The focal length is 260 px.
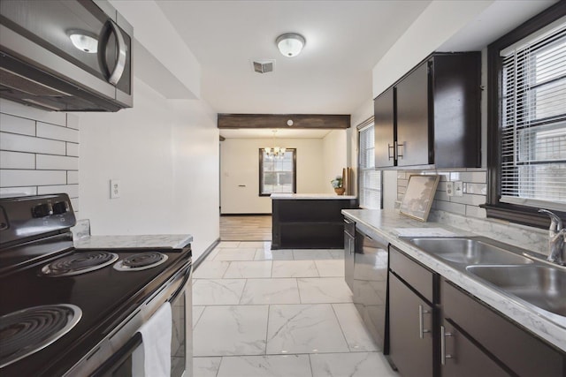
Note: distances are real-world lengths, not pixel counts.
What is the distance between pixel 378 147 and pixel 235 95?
2.16 metres

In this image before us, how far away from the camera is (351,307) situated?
2.49 m

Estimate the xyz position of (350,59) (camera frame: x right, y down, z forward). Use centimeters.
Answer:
(67, -128, 255)

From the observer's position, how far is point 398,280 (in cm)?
156

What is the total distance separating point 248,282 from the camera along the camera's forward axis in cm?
306

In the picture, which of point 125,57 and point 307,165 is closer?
point 125,57

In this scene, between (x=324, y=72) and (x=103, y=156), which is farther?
(x=324, y=72)

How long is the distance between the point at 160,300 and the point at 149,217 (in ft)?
4.99

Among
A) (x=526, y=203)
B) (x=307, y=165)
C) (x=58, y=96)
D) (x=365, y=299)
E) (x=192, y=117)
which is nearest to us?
(x=58, y=96)

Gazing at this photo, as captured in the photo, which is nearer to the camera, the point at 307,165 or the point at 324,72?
the point at 324,72

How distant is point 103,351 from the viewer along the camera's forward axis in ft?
2.20

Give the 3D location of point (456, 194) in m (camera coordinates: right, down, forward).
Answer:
(1.29, 0.05, 1.92)

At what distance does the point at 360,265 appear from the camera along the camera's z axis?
2227 mm

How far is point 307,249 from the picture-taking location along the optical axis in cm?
444

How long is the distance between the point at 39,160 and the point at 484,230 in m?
2.51

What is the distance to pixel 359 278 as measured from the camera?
2260 millimetres

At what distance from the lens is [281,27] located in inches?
77.9

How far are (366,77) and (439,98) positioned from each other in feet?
4.91

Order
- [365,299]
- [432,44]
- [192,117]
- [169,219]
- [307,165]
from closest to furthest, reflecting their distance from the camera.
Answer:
[432,44]
[365,299]
[169,219]
[192,117]
[307,165]

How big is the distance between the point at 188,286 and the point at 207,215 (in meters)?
2.86

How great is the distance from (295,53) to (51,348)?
7.67 ft

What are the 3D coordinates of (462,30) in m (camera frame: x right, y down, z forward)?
(1.01, -0.88, 1.44)

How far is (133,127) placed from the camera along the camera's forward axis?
2055 mm
